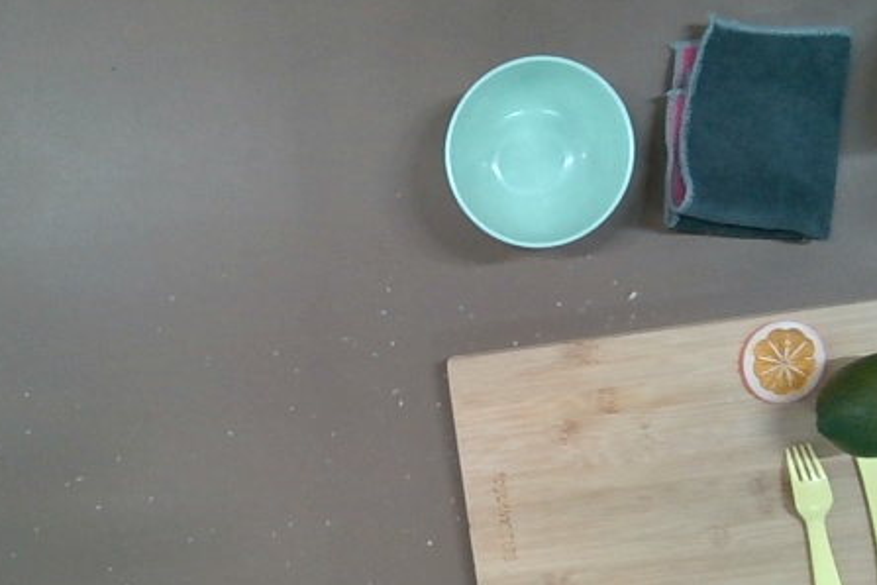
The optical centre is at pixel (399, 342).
1. If the camera's axes are x right, y down, z forward, what are the coordinates of the whole slice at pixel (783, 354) relative to the camera, in mm?
[268, 8, 526]
